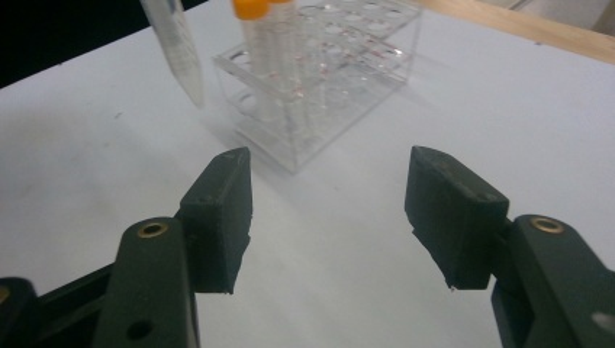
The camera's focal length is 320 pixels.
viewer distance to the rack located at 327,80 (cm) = 21
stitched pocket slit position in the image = No stitched pocket slit in this image
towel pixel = No towel visible
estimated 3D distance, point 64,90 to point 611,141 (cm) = 52
